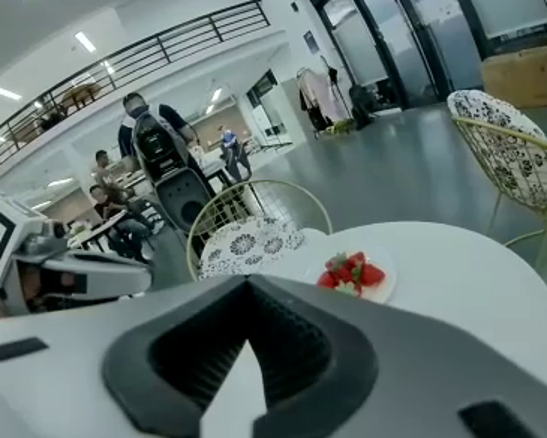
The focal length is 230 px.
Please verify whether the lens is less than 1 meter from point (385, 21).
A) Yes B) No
B)
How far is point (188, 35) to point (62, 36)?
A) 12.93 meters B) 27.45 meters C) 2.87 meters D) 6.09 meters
C)
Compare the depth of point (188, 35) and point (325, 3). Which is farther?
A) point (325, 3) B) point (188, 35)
B)
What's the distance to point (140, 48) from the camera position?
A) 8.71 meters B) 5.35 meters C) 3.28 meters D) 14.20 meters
C)
